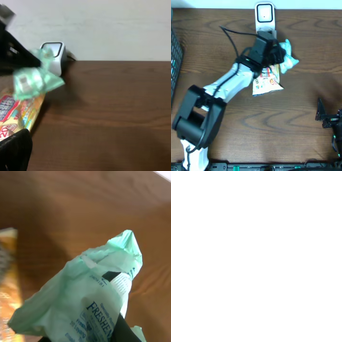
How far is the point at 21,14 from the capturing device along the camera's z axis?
589 mm

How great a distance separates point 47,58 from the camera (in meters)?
0.342

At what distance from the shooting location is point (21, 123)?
0.315 metres

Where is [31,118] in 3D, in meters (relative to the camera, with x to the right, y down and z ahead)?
(-0.108, 0.066, 0.331)

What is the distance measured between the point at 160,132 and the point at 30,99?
287 mm

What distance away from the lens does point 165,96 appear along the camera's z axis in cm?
37.3

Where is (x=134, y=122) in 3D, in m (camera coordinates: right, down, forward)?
(0.103, 0.078, 0.315)

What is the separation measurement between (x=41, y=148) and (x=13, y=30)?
505 mm

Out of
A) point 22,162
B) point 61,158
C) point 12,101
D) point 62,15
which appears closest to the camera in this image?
point 22,162

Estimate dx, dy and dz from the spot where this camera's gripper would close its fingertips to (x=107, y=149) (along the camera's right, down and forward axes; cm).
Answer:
(2.6, 7.9, 17.6)

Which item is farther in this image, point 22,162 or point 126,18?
point 126,18

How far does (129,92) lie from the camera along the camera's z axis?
16.06 inches

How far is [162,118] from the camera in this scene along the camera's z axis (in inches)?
12.23

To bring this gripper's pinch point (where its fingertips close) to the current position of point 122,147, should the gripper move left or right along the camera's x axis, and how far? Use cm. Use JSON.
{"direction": "right", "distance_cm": 5.4}

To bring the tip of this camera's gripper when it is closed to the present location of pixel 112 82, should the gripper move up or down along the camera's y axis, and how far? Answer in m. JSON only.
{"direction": "up", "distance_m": 0.044}

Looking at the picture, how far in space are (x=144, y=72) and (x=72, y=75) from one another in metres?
0.241

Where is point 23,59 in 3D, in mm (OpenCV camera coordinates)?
(-109, -46, 291)

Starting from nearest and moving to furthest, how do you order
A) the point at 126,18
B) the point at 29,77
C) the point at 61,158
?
the point at 61,158
the point at 29,77
the point at 126,18

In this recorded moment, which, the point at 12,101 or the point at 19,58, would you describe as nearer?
the point at 19,58

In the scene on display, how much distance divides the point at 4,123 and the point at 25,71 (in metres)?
0.105

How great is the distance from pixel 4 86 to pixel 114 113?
35.9 cm

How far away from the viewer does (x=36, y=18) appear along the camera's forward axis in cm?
58.3

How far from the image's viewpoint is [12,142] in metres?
0.082

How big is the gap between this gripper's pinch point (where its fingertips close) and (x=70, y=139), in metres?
0.221

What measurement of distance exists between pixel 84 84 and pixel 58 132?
18.5 centimetres

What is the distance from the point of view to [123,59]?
59.2 centimetres
